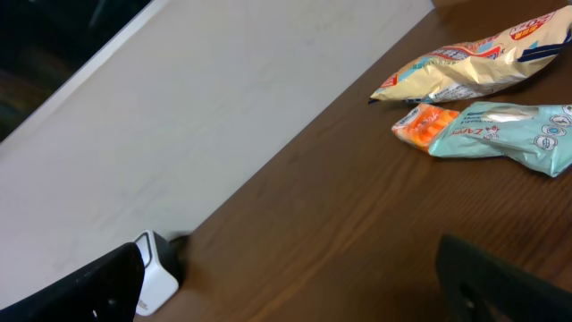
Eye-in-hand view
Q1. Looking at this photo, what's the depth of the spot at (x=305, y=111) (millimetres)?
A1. 638 mm

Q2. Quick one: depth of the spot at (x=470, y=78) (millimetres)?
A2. 334 mm

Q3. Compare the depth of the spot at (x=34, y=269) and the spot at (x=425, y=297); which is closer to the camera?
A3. the spot at (x=425, y=297)

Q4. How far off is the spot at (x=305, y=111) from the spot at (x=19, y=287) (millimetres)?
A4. 690 mm

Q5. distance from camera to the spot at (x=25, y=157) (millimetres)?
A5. 523 mm

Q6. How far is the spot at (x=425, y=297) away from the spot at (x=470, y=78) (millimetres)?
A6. 251 mm

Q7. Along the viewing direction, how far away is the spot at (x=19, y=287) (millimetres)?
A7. 583 mm

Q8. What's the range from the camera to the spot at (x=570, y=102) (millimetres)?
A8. 268 mm

